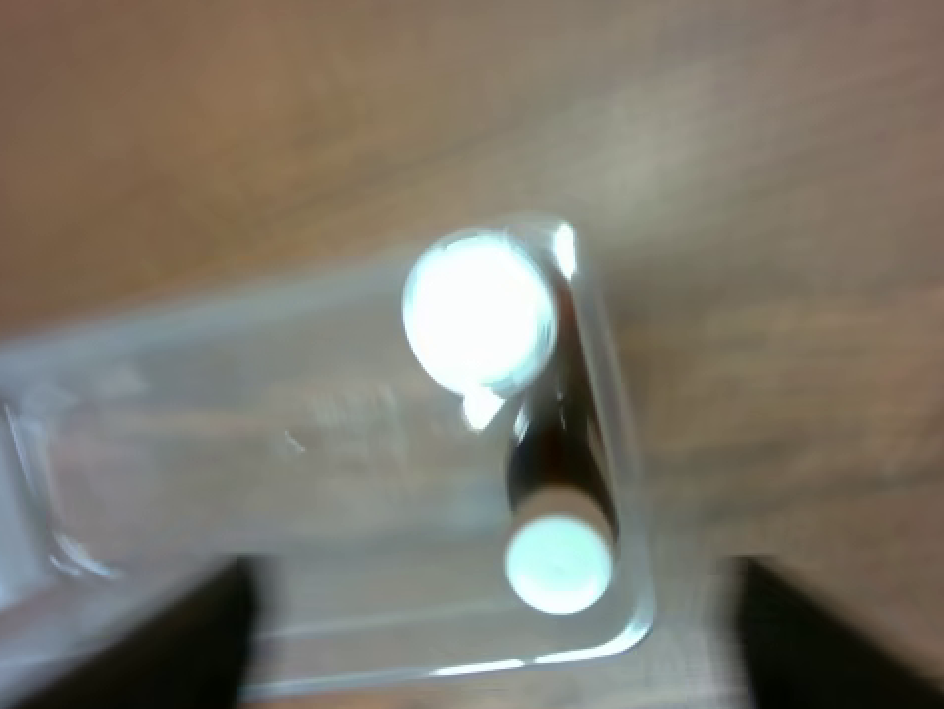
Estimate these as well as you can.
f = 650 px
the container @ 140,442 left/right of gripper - left
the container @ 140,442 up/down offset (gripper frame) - down: 4 in
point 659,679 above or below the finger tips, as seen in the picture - below
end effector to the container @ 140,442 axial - 8 in
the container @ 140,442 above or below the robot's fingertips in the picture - above
